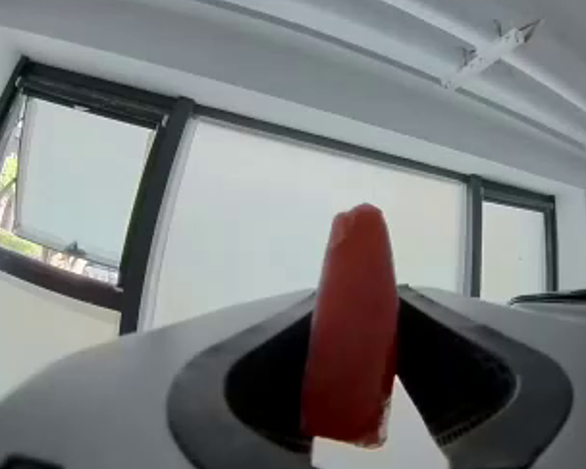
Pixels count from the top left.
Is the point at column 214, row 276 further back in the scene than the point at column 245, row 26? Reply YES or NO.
YES
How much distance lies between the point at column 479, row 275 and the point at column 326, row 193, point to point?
0.99 m
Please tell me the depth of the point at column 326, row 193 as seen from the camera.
1.41 m
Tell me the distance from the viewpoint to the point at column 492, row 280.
1.55 m
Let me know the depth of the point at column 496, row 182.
1.53 m
